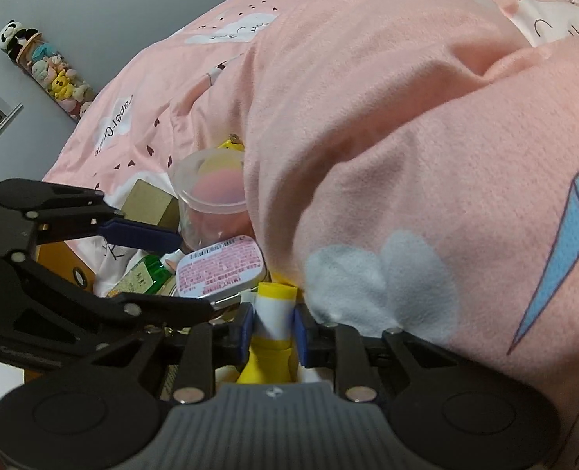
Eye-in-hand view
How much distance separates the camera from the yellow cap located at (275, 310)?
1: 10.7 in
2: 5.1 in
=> 2: 5.1 in
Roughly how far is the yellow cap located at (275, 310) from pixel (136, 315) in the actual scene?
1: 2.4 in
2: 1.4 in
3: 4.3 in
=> 1: 2.4 in
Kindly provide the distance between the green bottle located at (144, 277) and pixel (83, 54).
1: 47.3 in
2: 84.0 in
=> 2: 84.0 in
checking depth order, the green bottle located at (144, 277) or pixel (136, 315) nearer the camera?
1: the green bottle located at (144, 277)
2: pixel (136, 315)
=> 2: pixel (136, 315)
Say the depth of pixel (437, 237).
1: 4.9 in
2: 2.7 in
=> 2: 2.7 in
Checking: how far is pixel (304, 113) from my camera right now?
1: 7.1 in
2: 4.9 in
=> 2: 4.9 in
